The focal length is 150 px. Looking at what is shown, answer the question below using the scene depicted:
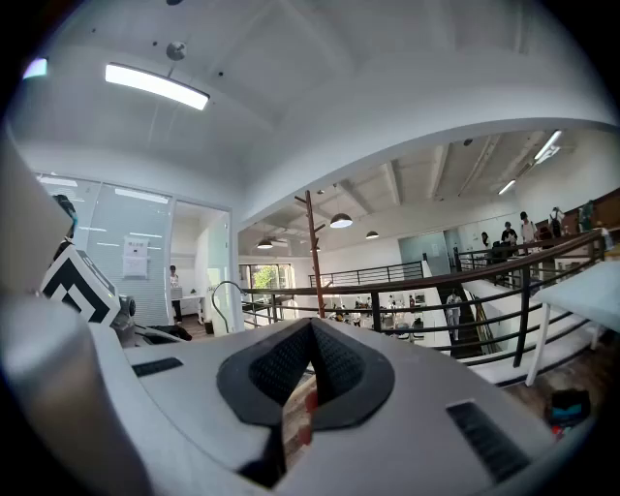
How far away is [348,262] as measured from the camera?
7148 millimetres

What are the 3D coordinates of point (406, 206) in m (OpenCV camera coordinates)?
(4.113, -1.719, 5.630)

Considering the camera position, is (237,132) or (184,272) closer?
(237,132)

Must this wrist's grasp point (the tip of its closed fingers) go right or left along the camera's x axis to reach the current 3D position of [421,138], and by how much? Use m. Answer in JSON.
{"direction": "right", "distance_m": 0.992}

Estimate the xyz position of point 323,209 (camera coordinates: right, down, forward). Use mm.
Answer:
(438, -1466, 5759)

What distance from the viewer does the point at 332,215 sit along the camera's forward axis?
20.806 ft

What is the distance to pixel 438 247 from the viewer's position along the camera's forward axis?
16.828 feet

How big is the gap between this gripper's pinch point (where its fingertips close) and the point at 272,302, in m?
2.040

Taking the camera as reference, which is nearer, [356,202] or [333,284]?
[356,202]

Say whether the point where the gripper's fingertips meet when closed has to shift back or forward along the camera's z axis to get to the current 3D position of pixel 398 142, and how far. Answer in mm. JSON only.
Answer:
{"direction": "forward", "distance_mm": 945}

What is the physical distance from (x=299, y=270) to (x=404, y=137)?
749.7cm

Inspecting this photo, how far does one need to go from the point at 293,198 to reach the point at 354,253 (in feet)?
18.742

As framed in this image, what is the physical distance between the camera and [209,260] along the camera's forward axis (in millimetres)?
2710

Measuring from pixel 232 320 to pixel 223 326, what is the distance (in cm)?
45.0

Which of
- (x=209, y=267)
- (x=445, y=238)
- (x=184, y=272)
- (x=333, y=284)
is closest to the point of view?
(x=209, y=267)

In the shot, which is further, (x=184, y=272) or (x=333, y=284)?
(x=333, y=284)

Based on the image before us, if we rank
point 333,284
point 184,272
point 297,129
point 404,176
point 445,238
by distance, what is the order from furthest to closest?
point 333,284 > point 445,238 > point 404,176 > point 184,272 > point 297,129

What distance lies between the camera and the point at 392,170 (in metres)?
3.699

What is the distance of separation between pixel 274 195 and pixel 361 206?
4.536 metres

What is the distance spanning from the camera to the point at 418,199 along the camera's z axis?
17.782 ft

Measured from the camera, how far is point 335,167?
1.436 m

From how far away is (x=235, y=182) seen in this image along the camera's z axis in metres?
2.506

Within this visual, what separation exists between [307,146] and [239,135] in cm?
146.6

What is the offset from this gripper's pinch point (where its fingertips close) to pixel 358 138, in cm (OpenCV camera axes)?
(49.7, -118.8, 118.3)

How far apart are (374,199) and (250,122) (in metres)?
5.014

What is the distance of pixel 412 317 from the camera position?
4.870m

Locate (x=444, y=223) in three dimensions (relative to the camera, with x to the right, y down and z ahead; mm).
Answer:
(5391, -934, 4738)
